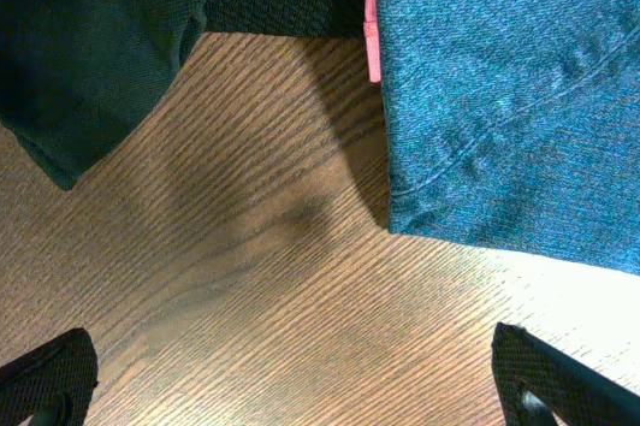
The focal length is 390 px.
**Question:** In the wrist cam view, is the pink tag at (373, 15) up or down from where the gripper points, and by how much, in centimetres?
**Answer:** 7.5 centimeters up

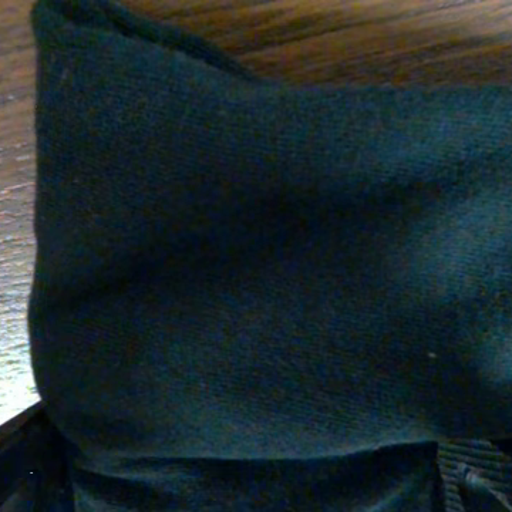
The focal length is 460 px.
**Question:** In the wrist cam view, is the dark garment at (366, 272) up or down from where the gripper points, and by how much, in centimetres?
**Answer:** 3.7 centimeters up

